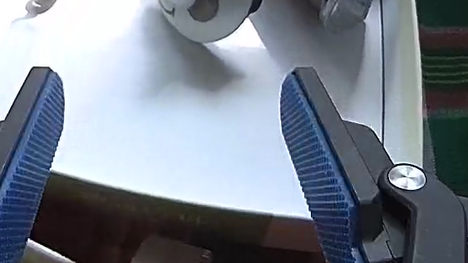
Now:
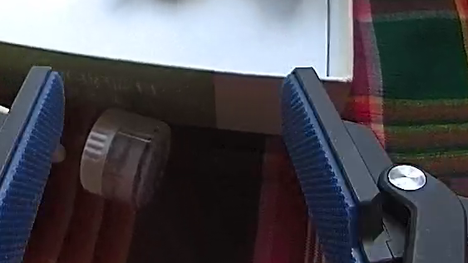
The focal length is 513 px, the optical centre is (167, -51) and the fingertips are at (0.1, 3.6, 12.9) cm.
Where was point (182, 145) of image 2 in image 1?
[222, 262]
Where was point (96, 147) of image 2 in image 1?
out of view
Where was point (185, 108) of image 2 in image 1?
[231, 232]
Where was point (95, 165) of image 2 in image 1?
out of view
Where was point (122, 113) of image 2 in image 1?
[161, 241]
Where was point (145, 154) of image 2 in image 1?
out of view
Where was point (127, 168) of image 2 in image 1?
out of view
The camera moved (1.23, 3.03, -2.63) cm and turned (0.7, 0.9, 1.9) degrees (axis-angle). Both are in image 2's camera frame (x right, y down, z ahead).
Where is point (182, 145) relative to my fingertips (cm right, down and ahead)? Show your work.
Same point in image 1: (222, 262)
Lens distortion: too large to triangulate
Estimated depth ~ 15.6 cm
Right of the camera ~ 0.5 cm
Down from the camera ~ 6.3 cm
From the fingertips = (right, down, depth) - fingertips = (0.5, 6.3, 15.6) - (0.1, 3.6, 12.9) = (0.4, 2.7, 2.7) cm
Is that point where the fingertips would close? no
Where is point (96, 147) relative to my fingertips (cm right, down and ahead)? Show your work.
Same point in image 1: out of view, so can't triangulate
Estimated depth ~ 13.1 cm
Right of the camera ~ -1.9 cm
Down from the camera ~ 5.4 cm
From the fingertips = (right, down, depth) - fingertips = (-1.9, 5.4, 13.1) - (0.1, 3.6, 12.9) = (-2.0, 1.8, 0.2) cm
Is that point where the fingertips would close? maybe
